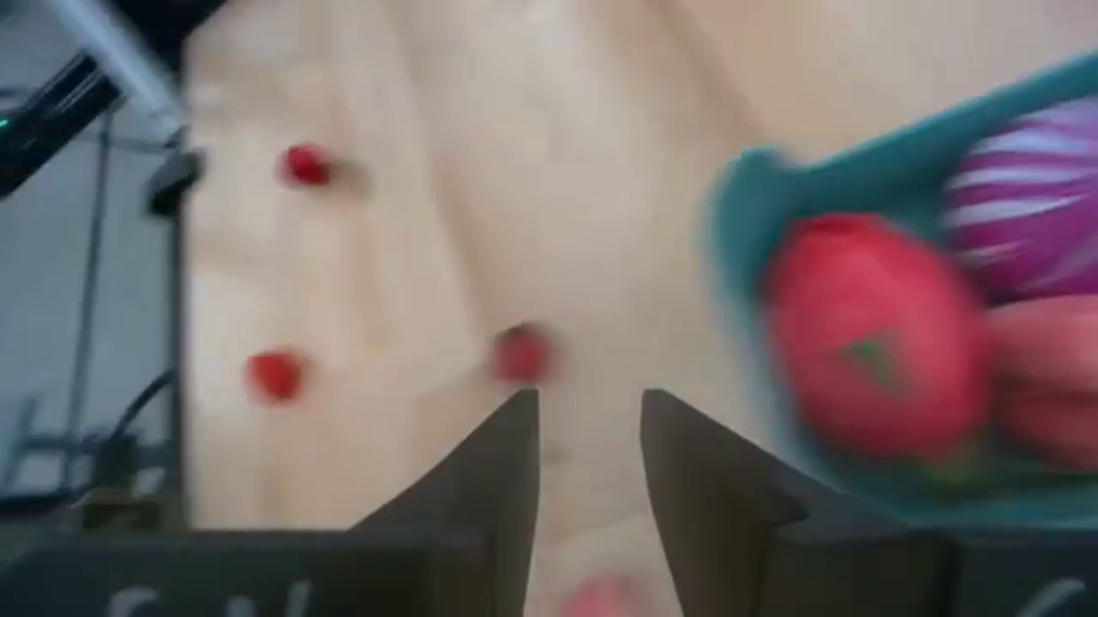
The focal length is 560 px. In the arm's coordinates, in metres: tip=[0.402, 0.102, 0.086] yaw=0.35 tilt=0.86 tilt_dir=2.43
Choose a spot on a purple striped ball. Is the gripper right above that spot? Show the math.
Purple striped ball: at (1023, 185)
Going straight down, the gripper lands at: (713, 452)
Error right in the picture: about 0.089 m
Error up in the picture: about 0.054 m
Picture right, in the arm's axes = (cos(yaw), sin(yaw)) = (cos(0.35), sin(0.35)) = (0.939, 0.343)
Picture up, in the arm's axes = (-sin(yaw), cos(yaw)) = (-0.343, 0.939)
Move = error right * picture right + error up * picture up = 0.089 * (0.939, 0.343) + 0.054 * (-0.343, 0.939) = (0.065, 0.081) m
Goal = tip + move = (0.402, 0.102) + (0.065, 0.081) = (0.467, 0.183) m
Length of the move = sqrt(0.065^2 + 0.081^2) = 0.104 m
Lined up (within 0.02 m)? 0.104 >= 0.02, so no
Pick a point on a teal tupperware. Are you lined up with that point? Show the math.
Teal tupperware: at (882, 179)
Going straight down, the gripper lands at: (713, 452)
Error right in the picture: about 0.062 m
Error up in the picture: about 0.072 m
Picture right, in the arm's axes = (cos(yaw), sin(yaw)) = (cos(0.35), sin(0.35)) = (0.939, 0.343)
Picture up, in the arm's axes = (-sin(yaw), cos(yaw)) = (-0.343, 0.939)
Move = error right * picture right + error up * picture up = 0.062 * (0.939, 0.343) + 0.072 * (-0.343, 0.939) = (0.034, 0.089) m
Goal = tip + move = (0.402, 0.102) + (0.034, 0.089) = (0.436, 0.191) m
Length of the move = sqrt(0.034^2 + 0.089^2) = 0.095 m
Lined up (within 0.02 m)? 0.095 >= 0.02, so no
